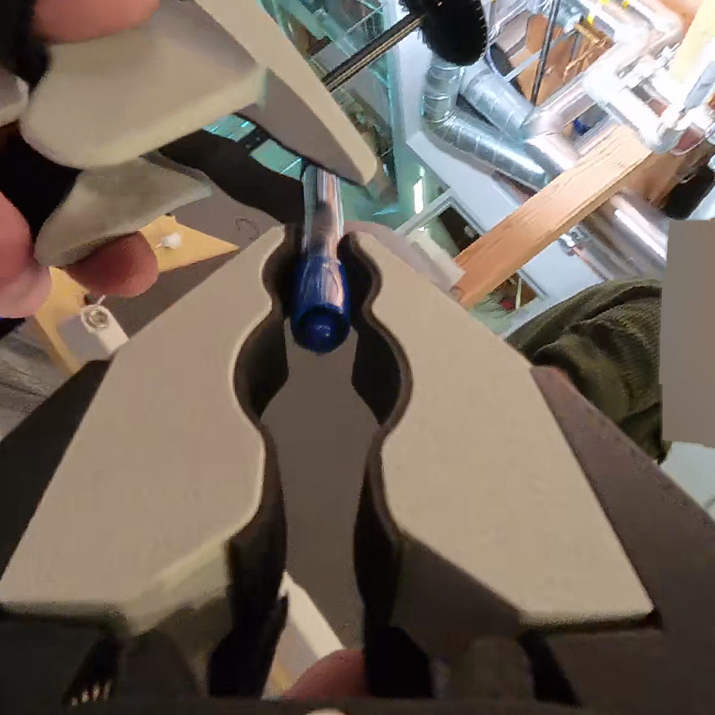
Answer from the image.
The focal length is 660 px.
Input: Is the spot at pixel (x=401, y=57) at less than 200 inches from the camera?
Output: yes
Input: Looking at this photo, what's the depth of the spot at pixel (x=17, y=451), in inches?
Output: 3.1
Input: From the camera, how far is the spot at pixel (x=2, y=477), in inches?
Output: 3.0
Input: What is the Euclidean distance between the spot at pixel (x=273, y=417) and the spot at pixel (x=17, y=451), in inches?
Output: 10.4
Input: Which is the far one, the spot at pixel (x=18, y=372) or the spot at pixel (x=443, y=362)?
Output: spot at pixel (x=18, y=372)
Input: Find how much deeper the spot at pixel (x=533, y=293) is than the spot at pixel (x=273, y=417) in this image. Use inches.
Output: 161.2
